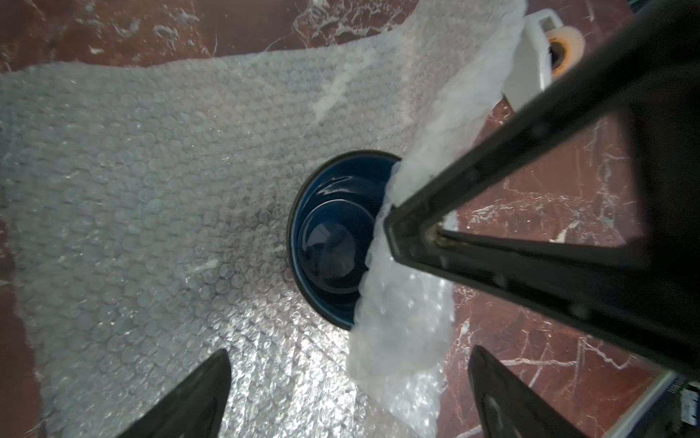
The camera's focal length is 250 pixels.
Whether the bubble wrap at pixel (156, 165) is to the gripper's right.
No.
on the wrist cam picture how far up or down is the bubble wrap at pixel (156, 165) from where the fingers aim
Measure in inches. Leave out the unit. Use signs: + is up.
1.6
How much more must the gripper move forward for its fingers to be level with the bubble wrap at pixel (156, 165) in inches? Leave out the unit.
4.5
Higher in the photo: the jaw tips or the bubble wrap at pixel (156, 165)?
The bubble wrap at pixel (156, 165).
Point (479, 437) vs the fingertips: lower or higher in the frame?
Lower.
